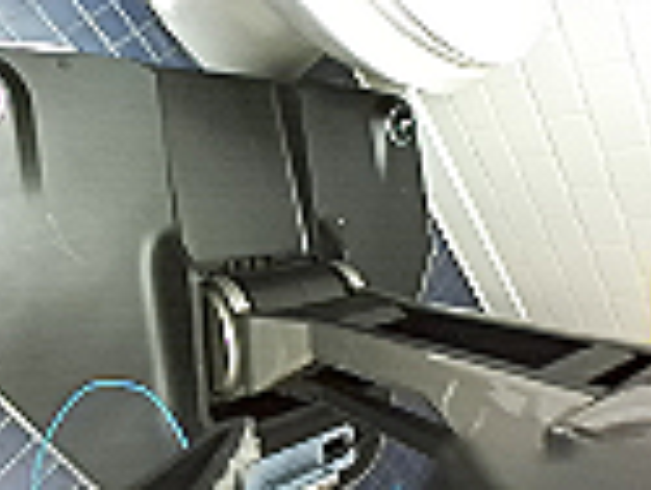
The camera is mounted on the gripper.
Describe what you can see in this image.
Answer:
A dark grey mechanical device with an arm is in a tiled room with blue floor tiles, pale wall tiles and a rounded white fixture that looks like part of a toilet.
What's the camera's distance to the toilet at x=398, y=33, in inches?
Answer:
20 inches
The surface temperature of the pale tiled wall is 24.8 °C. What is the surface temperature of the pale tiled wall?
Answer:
The surface temperature of the pale tiled wall is 24.8 °C.
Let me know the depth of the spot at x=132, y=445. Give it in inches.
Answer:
19 inches
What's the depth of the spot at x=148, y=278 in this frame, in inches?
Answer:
20 inches
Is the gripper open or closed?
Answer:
Can't tell from this view
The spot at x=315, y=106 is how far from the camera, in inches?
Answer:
25 inches
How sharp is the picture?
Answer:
Blurry and low resolution
